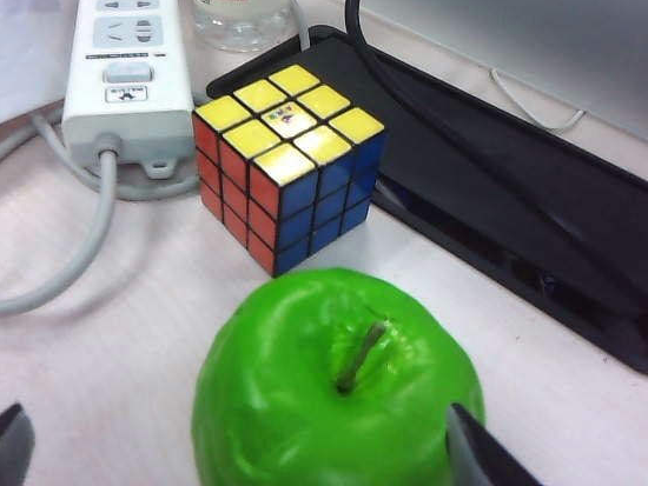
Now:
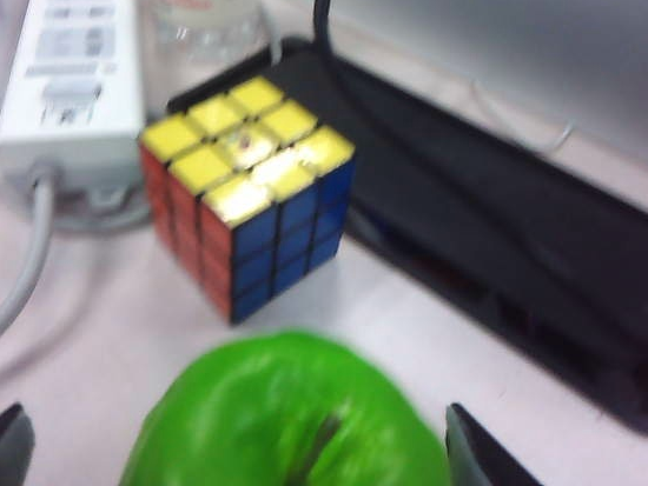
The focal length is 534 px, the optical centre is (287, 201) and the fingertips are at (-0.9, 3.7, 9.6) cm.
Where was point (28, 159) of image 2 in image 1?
[93, 132]
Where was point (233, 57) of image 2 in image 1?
[265, 45]
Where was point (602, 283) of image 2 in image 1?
[610, 245]
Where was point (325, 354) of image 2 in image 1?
[368, 284]
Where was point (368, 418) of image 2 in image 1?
[405, 331]
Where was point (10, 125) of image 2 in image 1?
[76, 101]
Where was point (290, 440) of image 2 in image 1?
[341, 347]
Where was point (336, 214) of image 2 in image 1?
[366, 184]
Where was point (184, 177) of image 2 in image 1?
[235, 144]
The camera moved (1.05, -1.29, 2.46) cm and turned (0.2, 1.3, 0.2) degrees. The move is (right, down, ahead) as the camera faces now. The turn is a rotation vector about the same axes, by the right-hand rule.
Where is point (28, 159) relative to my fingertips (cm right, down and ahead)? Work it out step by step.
In image 1: (93, 132)
Lens distortion: small
With the camera's turn undone = (93, 132) rotated by (-0.2, -1.3, -0.2) degrees = (79, 134)
Parallax in x = 79 - 28 = 51 px
Pixels from centre = 79 - 287 = -208 px
Depth = (focal length × move right - pixels from centre × move ahead) / parallax = (534 × 1.05 - (-208) × 2.46) / 51 = (560.7 - (-511.68)) / 51 = 1072.38 / 51 = 21.0 cm
Right of the camera = (x - centre x) × depth / focal length = (28 - 287) × 21.0 / 534 = -10.2 cm
Down from the camera = (y - centre y) × depth / focal length = (159 - 201) × 21.0 / 534 = -1.7 cm
Offset = (right, down, depth) - fingertips = (-10.2, -1.7, 21.0) - (-0.9, 3.7, 9.6) = (-9.3, -5.4, 11.4) cm
Between the fingers? no
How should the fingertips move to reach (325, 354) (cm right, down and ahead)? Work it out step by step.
In image 1: (368, 284)
Lens distortion: small
With the camera's turn undone = (368, 284) rotated by (-0.2, -1.3, -0.2) degrees = (356, 285)
Parallax in y = 285 - 354 = -69 px
Pixels from centre = 285 - 201 = 84 px
Depth = (focal length × move down - pixels from centre × move ahead) / parallax = (534 × (-1.29) - 84 × 2.46) / (-69) = (-688.86 - 206.64) / (-69) = -895.5 / (-69) = 13.0 cm
Right of the camera = (x - centre x) × depth / focal length = (325 - 287) × 13.0 / 534 = 0.9 cm
Down from the camera = (y - centre y) × depth / focal length = (354 - 201) × 13.0 / 534 = 3.7 cm
Offset = (right, down, depth) - fingertips = (0.9, 3.7, 13.0) - (-0.9, 3.7, 9.6) = (1.8, 0.0, 3.4) cm
Between the fingers? no
